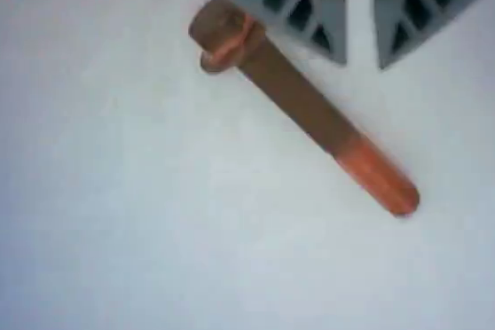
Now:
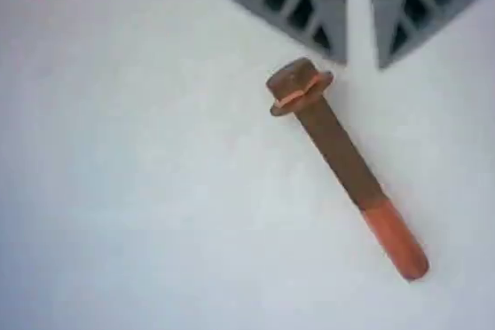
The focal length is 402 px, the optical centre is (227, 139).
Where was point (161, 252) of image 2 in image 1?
out of view
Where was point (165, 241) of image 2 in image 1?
[175, 315]
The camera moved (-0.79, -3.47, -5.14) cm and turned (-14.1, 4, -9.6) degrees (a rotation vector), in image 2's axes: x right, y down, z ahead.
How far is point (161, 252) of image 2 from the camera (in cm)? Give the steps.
Match in image 1: out of view, so can't triangulate
Depth ~ 23.9 cm
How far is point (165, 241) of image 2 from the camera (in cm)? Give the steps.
Match in image 1: (175, 315)
Lens distortion: small
With the camera's turn undone = (175, 315) rotated by (14.1, -4, 9.6) degrees = (132, 196)
Parallax in y = 196 - 241 = -45 px
Pixels from centre = 196 - 139 = 57 px
Depth = (focal length * move down - pixels from centre * move ahead) / parallax = (402 * (-3.47) - 57 * (-5.14)) / (-45) = (-1394.94 - (-292.98)) / (-45) = -1101.96 / (-45) = 24.5 cm
